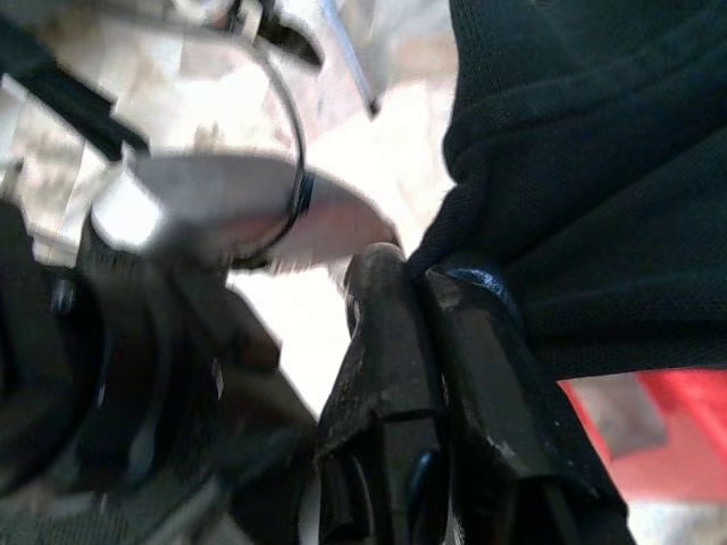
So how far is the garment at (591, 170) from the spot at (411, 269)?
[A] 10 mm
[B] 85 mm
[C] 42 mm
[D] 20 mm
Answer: C
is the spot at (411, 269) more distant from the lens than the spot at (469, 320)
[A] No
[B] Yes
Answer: B
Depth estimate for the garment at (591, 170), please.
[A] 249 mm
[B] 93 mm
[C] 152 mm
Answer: B
